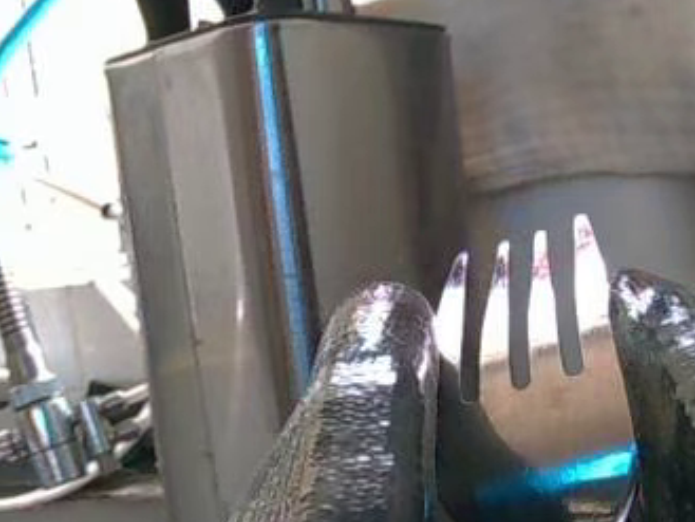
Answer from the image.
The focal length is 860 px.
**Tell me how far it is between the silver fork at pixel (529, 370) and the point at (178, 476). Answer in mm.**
260 millimeters

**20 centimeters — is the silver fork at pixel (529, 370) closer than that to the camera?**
yes

